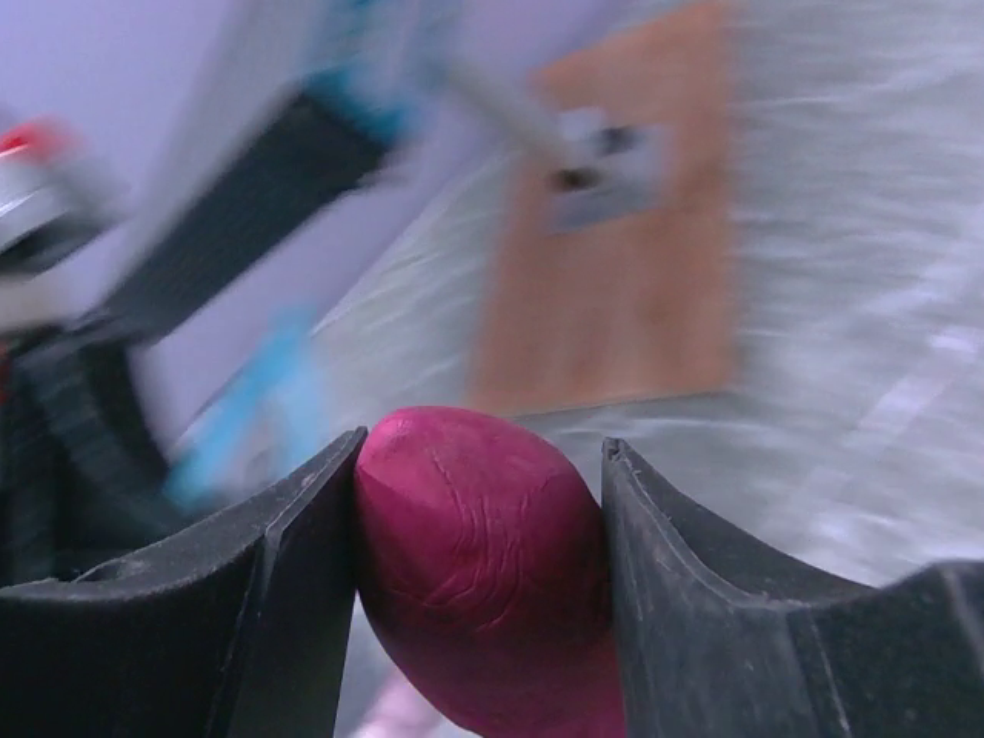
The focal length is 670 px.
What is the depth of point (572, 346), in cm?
52.1
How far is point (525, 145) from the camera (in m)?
0.504
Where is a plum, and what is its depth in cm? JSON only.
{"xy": [488, 585], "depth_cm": 11.2}
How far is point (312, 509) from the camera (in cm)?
10.3
